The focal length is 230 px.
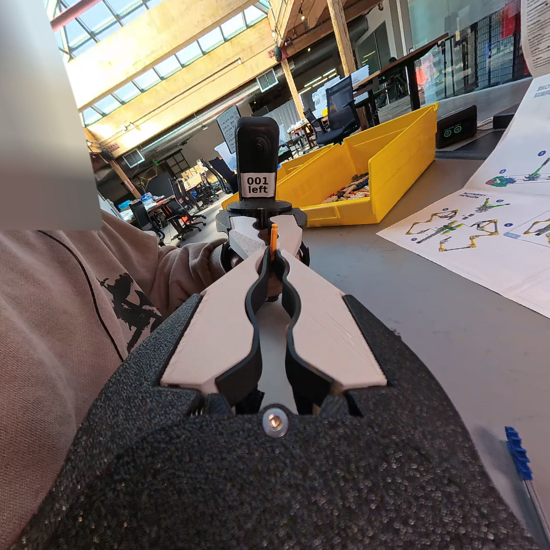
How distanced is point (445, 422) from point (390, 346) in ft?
0.075

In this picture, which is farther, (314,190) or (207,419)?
(314,190)

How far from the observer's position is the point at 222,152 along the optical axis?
104.34 inches

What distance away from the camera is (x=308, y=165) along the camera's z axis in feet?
1.716

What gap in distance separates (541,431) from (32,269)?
0.374 m

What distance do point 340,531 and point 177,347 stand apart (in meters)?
0.059

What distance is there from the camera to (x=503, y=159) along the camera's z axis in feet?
1.034

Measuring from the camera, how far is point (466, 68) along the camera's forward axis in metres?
4.021

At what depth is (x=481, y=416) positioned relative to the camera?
13.7 cm

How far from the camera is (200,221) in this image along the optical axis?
488.8 cm

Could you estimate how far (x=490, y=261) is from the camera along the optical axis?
0.222 meters

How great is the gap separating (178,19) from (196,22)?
290 mm

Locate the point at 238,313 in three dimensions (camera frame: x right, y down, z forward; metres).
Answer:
(-0.014, 0.015, 0.087)

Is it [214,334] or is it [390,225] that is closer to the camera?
[214,334]

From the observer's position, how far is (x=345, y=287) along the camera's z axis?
287 mm

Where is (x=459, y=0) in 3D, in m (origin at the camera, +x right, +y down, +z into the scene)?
(2.891, -4.306, 3.619)

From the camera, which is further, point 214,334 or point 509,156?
point 509,156
